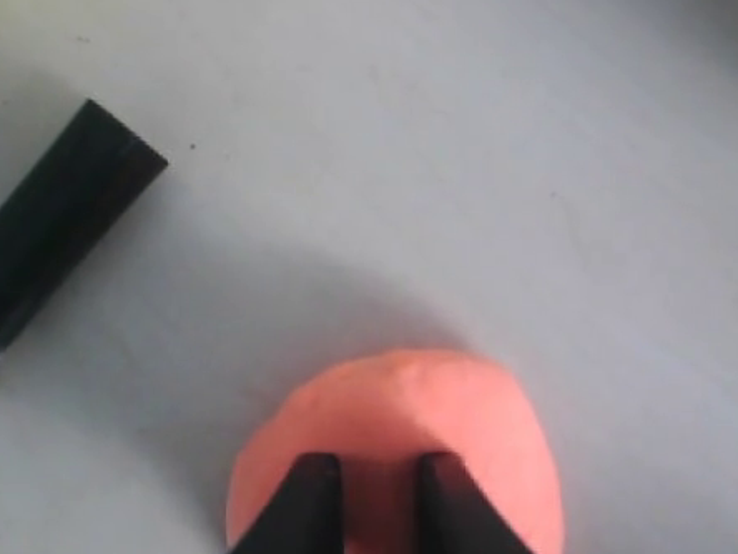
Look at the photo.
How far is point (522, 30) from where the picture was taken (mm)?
roughly 142 mm
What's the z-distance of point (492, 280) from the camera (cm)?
roughly 13.8 cm
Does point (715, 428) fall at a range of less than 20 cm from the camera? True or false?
true
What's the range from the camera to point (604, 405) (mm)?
roughly 135 mm
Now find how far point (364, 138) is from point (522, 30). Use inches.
roughly 1.3 in
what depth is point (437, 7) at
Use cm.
roughly 14.3 cm
